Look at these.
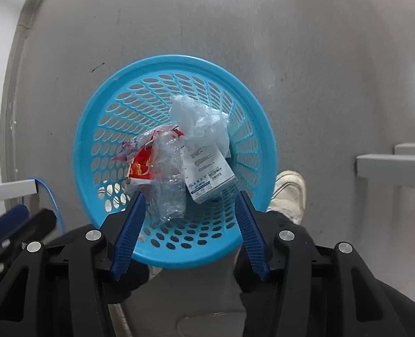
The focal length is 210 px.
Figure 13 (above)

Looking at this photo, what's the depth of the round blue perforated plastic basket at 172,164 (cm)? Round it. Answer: 34
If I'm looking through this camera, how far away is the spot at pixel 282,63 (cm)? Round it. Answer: 45
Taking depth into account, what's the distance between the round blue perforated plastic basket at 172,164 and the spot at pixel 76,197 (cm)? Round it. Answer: 41
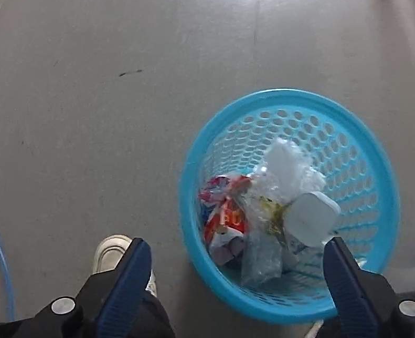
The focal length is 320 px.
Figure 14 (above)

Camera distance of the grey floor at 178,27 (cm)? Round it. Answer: 70
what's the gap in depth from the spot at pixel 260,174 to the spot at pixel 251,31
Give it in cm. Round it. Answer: 26
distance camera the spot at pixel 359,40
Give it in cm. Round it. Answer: 75
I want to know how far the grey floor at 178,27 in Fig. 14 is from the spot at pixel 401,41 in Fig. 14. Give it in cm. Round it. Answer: 64
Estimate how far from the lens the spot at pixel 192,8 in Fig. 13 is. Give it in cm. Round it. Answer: 46
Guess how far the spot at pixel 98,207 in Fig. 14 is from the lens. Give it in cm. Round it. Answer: 57
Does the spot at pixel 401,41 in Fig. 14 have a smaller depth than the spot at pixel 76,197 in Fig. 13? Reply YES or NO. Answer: NO
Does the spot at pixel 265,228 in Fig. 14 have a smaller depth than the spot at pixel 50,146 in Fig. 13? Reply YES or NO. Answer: YES
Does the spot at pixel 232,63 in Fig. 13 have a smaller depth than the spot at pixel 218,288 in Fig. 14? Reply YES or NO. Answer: NO
